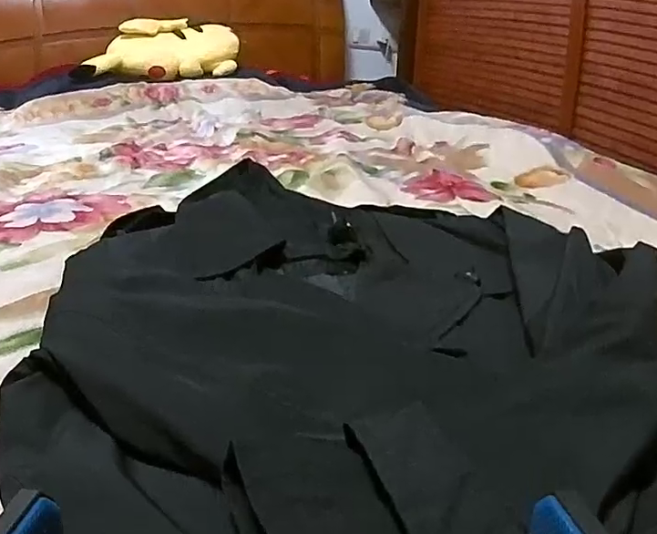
From where the picture was taken, the spot at (531, 0) is about 40.1 inches away.
Measured point to point, the yellow plush toy located at (164, 48) and the large black coat located at (310, 385) are 48.3 inches apart.
The distance from the camera to the yellow plush toy located at (164, 48) exceeds that to the large black coat located at (310, 385) by 39.6 inches.
